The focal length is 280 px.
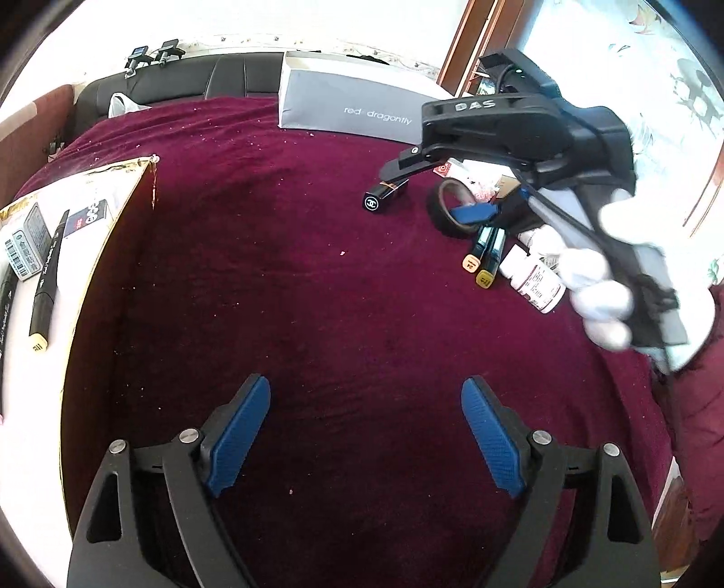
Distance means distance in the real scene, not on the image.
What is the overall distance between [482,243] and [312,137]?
0.263m

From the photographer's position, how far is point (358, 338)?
0.148m

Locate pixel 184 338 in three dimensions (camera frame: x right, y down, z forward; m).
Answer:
(-0.090, 0.016, 0.118)

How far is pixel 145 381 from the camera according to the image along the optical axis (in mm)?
98

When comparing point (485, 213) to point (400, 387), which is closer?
point (400, 387)

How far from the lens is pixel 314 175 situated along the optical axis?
249 mm

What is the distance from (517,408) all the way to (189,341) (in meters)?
0.188

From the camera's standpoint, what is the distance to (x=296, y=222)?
0.195 meters

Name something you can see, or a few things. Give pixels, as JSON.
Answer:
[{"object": "white-lined box", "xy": [68, 235]}]

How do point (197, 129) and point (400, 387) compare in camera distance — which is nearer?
point (400, 387)

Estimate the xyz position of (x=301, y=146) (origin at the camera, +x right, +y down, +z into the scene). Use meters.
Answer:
(-0.075, -0.193, 0.290)

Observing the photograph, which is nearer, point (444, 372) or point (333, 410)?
point (333, 410)

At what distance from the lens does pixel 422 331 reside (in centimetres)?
16.2

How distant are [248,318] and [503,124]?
17.0 centimetres

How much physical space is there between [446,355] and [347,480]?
89mm

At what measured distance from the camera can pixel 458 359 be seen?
0.156 metres

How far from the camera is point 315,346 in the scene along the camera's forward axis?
13.8 centimetres

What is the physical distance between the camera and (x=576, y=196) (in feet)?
0.367
